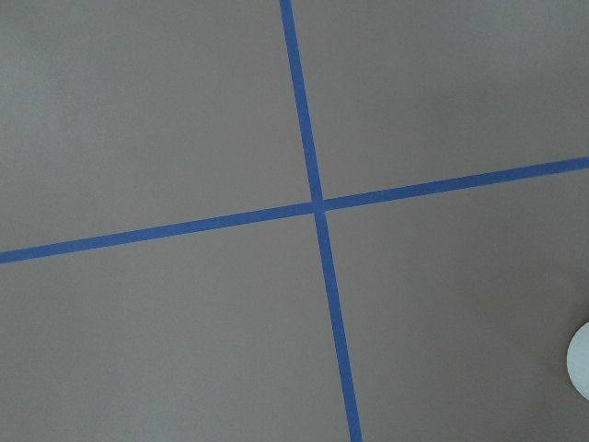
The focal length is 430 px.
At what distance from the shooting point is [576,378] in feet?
1.154

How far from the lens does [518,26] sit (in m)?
0.371

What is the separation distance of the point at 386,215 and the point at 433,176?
0.172ft

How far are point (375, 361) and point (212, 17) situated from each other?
0.335m

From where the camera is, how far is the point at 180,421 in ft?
1.222

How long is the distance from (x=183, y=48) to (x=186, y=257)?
0.187 m

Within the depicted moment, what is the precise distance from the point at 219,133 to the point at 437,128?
0.191 metres

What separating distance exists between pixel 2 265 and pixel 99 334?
11.0 cm

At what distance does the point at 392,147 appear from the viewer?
0.372 metres

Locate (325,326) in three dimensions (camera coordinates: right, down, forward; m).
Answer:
(0.026, 0.089, 0.370)

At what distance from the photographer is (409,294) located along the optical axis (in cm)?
36.7

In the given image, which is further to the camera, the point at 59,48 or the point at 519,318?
the point at 59,48

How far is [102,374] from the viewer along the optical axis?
0.377m

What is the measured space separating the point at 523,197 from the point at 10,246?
0.454m

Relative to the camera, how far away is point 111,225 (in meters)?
0.381

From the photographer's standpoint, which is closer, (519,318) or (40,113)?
(519,318)

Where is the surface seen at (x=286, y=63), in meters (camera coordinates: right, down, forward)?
(-0.007, -0.142, 0.379)

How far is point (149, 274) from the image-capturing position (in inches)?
14.89

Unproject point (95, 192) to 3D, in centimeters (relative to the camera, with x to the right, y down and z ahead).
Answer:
(-17.9, -2.7, 38.3)

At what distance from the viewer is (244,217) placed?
0.376 m
